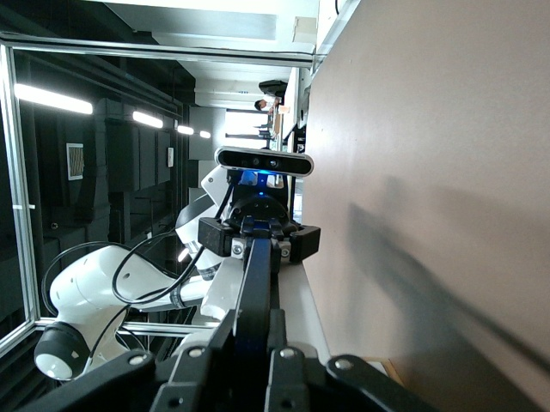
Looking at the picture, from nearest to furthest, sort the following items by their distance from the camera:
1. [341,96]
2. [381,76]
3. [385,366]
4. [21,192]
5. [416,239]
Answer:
[416,239]
[385,366]
[381,76]
[341,96]
[21,192]

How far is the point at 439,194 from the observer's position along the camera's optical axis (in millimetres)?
299

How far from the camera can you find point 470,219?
0.826 ft

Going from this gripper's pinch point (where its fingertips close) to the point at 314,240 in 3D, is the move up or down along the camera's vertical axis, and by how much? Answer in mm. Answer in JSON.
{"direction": "up", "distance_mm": 27}

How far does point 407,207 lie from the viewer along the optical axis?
0.365m

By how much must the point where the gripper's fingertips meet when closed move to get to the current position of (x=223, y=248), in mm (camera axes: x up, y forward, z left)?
(21, 154, 40)

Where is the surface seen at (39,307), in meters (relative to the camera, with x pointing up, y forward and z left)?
(-0.451, 1.480, 1.066)

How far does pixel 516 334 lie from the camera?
0.201 meters

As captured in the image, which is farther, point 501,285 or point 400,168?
point 400,168

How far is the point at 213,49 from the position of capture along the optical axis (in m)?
1.234

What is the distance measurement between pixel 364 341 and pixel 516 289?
0.324 meters

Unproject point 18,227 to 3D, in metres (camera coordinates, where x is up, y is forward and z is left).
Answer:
(-0.085, 1.359, 1.068)

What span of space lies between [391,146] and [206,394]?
394 millimetres

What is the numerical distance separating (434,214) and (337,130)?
0.495m

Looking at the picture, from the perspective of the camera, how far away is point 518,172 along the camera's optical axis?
0.674 feet

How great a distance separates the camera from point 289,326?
200 millimetres

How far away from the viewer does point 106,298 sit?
1.865 feet

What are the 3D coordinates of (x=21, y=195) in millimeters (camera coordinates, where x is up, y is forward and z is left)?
(50, 1344, 1046)

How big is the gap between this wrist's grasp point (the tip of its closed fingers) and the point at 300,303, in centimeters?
6.9

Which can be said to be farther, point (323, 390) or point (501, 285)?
point (501, 285)

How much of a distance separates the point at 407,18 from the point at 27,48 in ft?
4.727

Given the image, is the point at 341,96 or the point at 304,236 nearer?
the point at 304,236

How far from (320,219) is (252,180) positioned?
570 mm

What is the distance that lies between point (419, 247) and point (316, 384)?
260 mm

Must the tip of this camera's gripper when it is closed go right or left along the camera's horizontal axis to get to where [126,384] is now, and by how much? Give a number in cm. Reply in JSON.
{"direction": "left", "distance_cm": 3.5}

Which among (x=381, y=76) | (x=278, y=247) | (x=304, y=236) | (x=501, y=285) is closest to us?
(x=501, y=285)

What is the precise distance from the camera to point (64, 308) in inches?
22.77
